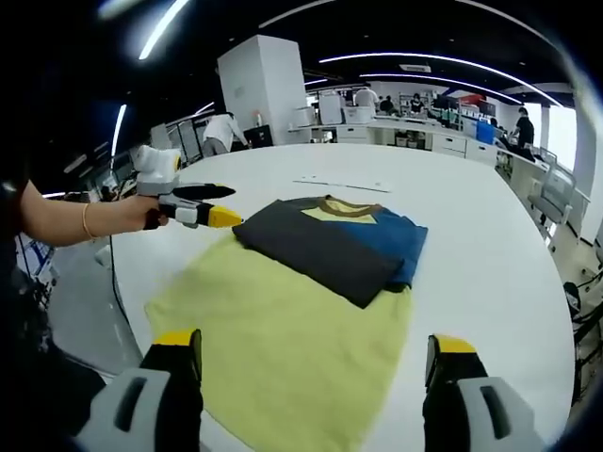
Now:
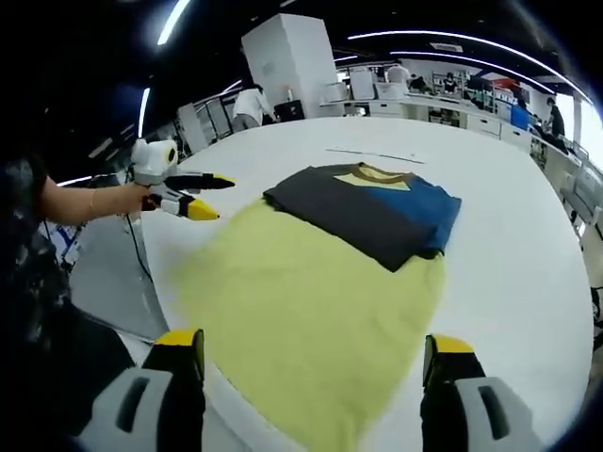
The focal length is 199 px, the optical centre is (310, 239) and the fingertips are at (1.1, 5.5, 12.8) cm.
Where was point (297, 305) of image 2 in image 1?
[271, 344]
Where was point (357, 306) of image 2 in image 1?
[330, 343]
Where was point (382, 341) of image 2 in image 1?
[357, 374]
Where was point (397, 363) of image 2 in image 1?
[373, 393]
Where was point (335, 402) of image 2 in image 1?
[316, 430]
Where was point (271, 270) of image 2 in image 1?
[244, 311]
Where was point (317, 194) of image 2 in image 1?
[285, 230]
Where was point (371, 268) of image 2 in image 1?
[341, 306]
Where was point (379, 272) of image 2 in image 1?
[349, 309]
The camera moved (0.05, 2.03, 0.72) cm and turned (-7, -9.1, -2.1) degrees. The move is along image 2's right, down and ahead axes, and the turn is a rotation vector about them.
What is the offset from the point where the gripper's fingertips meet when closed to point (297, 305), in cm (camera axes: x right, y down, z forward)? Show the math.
In image 1: (271, 344)
Lens distortion: too large to triangulate
Depth by eye ≈ 20.4 cm
Right of the camera ≈ -1.4 cm
Down from the camera ≈ 7.0 cm
Offset = (right, down, depth) - fingertips = (-1.4, 7.0, 20.4) - (1.1, 5.5, 12.8) = (-2.5, 1.5, 7.6) cm
Is that point where the fingertips would close? no
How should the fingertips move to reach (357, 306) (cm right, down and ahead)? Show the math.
In image 1: (330, 343)
Lens distortion: too large to triangulate
Depth by eye ≈ 18.6 cm
Right of the camera ≈ 4.7 cm
Down from the camera ≈ 6.6 cm
Offset = (right, down, depth) - fingertips = (4.7, 6.6, 18.6) - (1.1, 5.5, 12.8) = (3.6, 1.1, 5.8) cm
Is that point where the fingertips would close? no
